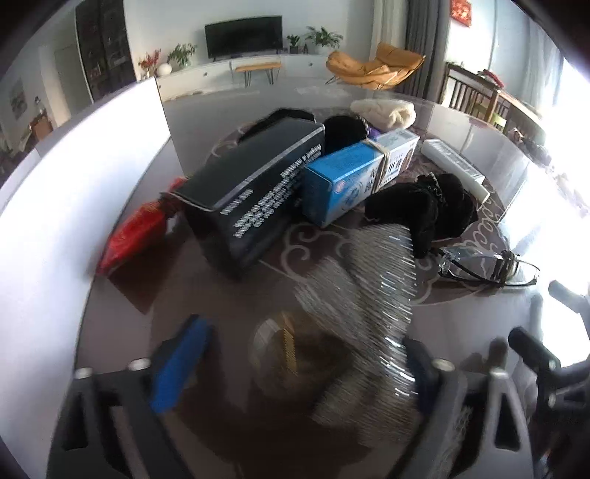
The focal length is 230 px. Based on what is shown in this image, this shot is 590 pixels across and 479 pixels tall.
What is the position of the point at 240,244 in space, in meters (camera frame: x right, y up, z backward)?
(-0.023, 0.005, -0.107)

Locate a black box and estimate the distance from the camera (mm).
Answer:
[251,192], 95 mm

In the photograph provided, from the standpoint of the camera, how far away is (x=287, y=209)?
129 millimetres

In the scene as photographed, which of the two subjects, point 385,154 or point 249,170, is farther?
point 385,154

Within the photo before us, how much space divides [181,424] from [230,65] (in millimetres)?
2732

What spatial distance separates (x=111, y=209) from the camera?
0.502 ft

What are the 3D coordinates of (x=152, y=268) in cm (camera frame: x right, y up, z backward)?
(-9.3, -1.0, -13.5)

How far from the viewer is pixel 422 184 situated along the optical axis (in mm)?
131

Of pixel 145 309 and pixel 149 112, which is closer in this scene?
pixel 145 309

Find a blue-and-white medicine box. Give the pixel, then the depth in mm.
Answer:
(354, 177), 122 mm

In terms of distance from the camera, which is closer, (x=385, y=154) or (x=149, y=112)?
(x=385, y=154)

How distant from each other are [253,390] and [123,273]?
121 millimetres

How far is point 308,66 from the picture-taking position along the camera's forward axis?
1.842 meters

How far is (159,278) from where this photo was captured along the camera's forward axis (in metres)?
0.130

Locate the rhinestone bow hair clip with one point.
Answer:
[365,317]

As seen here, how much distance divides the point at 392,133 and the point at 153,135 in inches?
10.04

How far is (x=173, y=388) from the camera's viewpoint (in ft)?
0.215

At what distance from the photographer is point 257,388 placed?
0.312ft

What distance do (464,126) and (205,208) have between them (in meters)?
0.532

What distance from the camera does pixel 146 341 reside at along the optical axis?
107mm

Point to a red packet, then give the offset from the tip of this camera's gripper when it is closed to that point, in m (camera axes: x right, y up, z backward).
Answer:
[133, 232], offset (-0.097, 0.048, 0.013)
